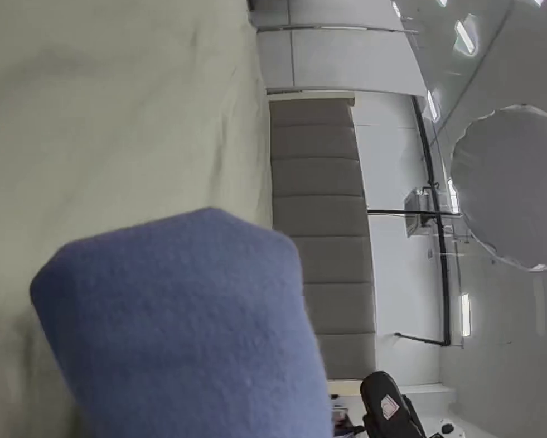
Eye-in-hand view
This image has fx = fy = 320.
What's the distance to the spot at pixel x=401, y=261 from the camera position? 708.4 centimeters
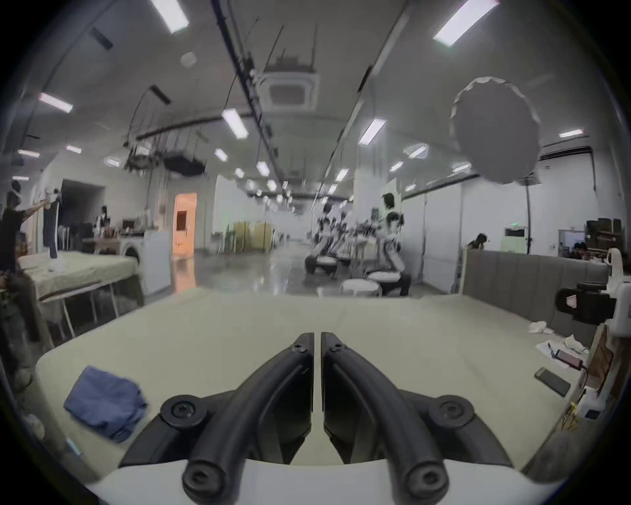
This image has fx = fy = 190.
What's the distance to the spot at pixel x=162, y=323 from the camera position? 55.0 centimeters
